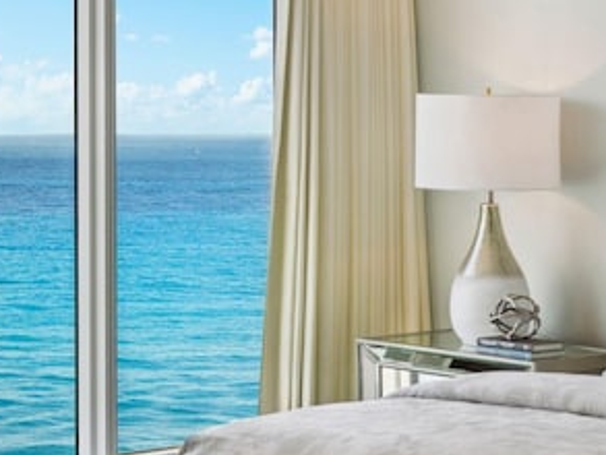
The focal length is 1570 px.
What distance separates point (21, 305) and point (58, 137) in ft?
7.06

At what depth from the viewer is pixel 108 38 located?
5.16m

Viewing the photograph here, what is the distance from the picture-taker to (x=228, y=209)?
41.5 feet

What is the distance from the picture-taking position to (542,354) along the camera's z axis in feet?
16.1

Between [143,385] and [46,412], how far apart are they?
86cm

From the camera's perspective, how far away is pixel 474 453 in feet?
10.4

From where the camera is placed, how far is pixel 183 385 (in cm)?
1349

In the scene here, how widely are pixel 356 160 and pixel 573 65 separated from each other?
841 millimetres

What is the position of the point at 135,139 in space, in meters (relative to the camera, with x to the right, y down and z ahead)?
(-1.26, -0.66, 11.74)

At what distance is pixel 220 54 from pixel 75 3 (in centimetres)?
554

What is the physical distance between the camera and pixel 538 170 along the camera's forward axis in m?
5.06

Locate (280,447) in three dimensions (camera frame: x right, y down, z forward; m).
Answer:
(-0.05, 0.49, 3.48)

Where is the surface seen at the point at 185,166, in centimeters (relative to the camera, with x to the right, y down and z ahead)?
(-88, -46, 1170)

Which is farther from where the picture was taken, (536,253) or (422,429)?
(536,253)

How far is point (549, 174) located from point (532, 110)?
21 centimetres

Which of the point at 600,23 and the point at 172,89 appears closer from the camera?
the point at 600,23

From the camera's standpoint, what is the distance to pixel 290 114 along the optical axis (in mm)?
5485

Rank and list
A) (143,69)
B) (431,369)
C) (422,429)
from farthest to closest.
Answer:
(143,69) > (431,369) > (422,429)

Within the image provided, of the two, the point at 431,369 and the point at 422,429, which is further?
the point at 431,369

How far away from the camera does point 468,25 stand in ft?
18.5

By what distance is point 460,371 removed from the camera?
505 cm

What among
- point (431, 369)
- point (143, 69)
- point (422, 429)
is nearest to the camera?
point (422, 429)

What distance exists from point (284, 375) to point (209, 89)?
5414mm
